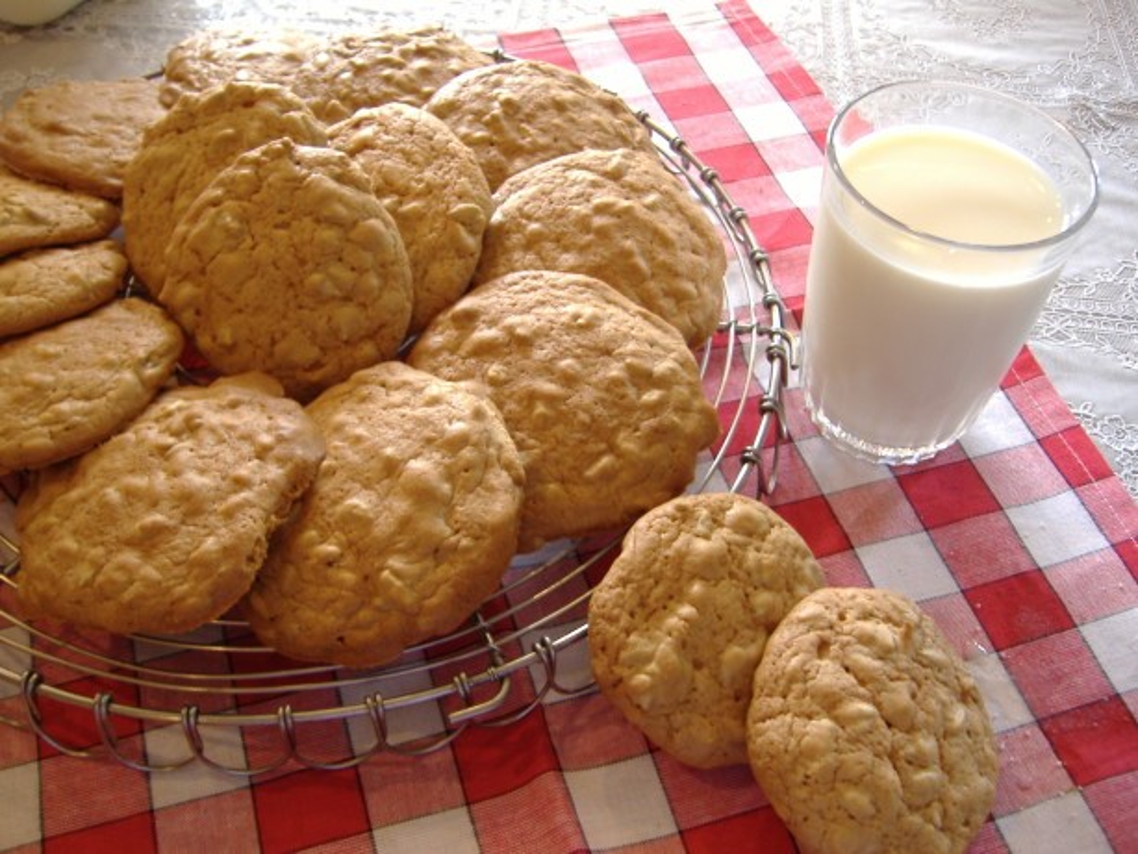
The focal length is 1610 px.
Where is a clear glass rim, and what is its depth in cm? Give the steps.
Pixel: (946, 239)
Edges: (827, 134), (1098, 202)
Apparent size = √((1098 − 827)² + (202 − 134)²) = 279 px
Real size ≈ 7.3 cm
Depth = focal length × real size ÷ apparent size = 1610 × 7.3 ÷ 279 = 42.1 cm
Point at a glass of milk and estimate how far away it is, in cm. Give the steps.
Pixel: (933, 260)
Edges: (862, 456), (996, 93)
Apparent size = √((996 − 862)² + (456 − 93)²) = 387 px
Real size ≈ 11.0 cm
Depth = focal length × real size ÷ apparent size = 1610 × 11.0 ÷ 387 = 45.8 cm
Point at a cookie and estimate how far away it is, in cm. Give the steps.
Pixel: (165, 512)
Edges: (25, 604), (306, 415)
Apparent size = √((306 − 25)² + (604 − 415)²) = 339 px
Real size ≈ 8.5 cm
Depth = focal length × real size ÷ apparent size = 1610 × 8.5 ÷ 339 = 40.4 cm
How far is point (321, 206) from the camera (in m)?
0.432
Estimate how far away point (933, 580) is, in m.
0.465
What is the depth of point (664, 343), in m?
0.443
